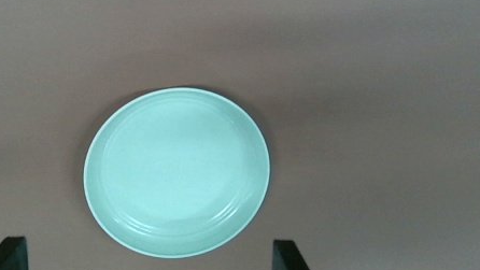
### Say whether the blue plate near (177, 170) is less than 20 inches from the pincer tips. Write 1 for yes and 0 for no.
1

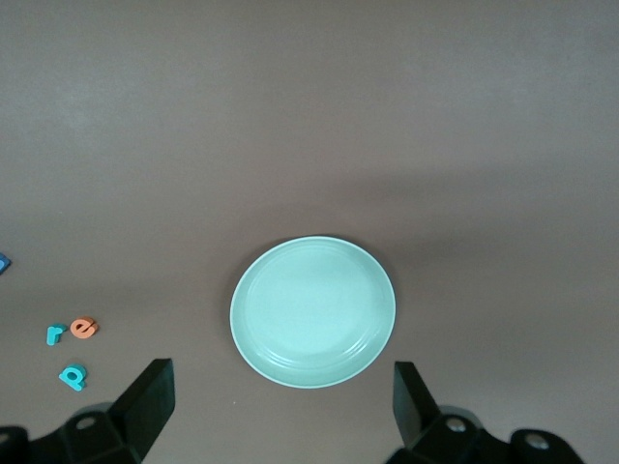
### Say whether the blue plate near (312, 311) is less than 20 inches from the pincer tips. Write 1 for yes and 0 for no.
1

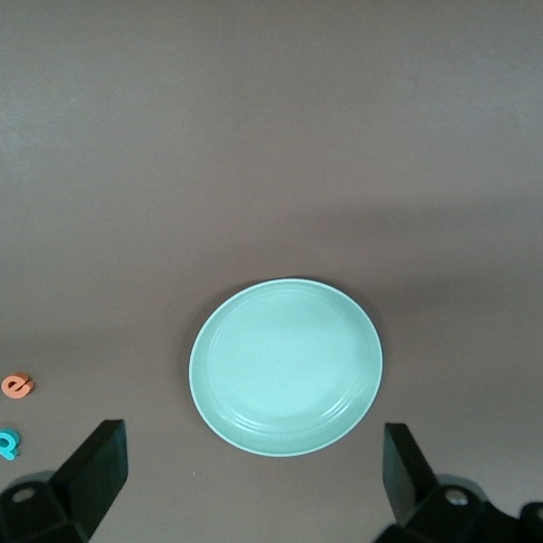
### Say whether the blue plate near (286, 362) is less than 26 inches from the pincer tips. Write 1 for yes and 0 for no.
1

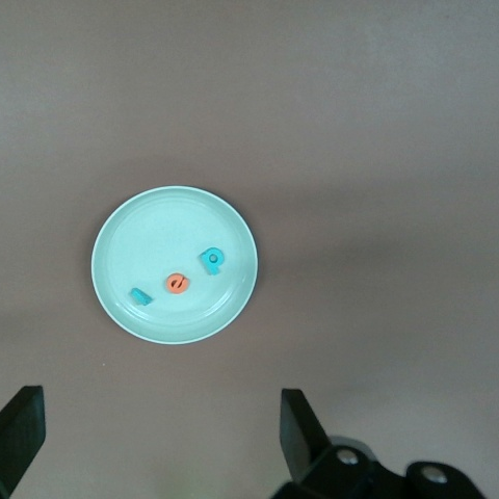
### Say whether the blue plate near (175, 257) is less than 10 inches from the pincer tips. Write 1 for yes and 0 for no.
0

